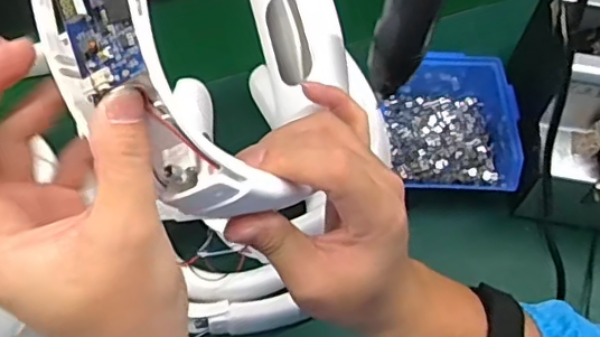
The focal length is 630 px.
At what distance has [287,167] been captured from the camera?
28.3cm

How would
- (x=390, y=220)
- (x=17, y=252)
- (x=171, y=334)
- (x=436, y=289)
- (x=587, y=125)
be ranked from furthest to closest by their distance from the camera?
(x=587, y=125)
(x=436, y=289)
(x=390, y=220)
(x=171, y=334)
(x=17, y=252)

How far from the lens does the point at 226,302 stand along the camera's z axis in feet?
1.630

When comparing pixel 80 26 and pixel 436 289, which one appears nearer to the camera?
pixel 80 26

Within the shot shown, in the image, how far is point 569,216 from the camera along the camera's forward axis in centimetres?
56.3

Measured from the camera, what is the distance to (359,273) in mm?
306

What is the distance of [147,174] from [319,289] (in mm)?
109

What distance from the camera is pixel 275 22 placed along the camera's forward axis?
389mm

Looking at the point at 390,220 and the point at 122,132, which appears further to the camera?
the point at 390,220

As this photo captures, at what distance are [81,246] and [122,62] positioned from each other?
7.0 cm

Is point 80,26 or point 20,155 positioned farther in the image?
point 20,155

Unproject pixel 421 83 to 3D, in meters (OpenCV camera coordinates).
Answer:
(0.128, -0.090, 0.649)

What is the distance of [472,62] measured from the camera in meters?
0.602

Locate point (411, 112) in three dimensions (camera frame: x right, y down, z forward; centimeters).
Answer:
(11.3, -5.7, 62.9)

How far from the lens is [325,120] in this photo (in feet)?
1.049

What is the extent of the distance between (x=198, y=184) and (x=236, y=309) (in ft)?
0.824

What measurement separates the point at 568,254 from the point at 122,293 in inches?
17.30

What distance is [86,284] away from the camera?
0.240 m

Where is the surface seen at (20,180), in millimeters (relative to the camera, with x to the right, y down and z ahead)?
(-118, 4, 276)

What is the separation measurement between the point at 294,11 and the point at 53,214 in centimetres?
18.5

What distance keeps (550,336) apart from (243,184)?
0.733 ft

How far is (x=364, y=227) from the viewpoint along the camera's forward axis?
29.4 centimetres

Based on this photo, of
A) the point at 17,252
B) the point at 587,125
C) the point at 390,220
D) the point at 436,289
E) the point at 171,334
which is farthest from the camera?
the point at 587,125
